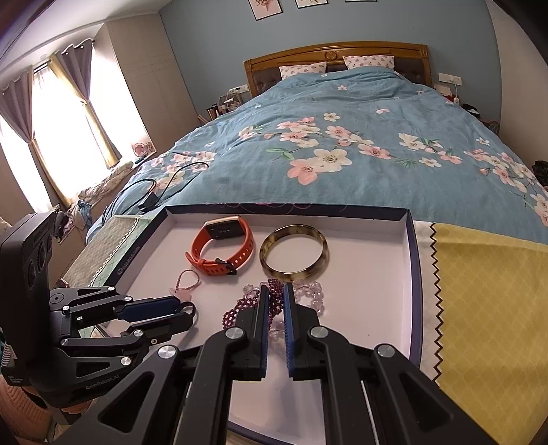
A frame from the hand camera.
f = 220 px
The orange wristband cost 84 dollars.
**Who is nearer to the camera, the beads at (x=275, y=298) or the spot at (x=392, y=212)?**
The beads at (x=275, y=298).

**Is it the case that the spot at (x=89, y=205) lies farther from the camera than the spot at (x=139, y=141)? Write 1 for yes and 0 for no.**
0

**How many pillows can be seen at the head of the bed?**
Two pillows

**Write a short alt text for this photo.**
A black gripper reaches over a white tray of jewelry and an orange wristband beside a bed with a floral cover.

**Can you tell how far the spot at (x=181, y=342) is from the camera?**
0.154 metres.

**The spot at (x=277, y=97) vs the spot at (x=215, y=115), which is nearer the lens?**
The spot at (x=277, y=97).

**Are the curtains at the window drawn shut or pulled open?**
Pulled open

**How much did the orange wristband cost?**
84 dollars

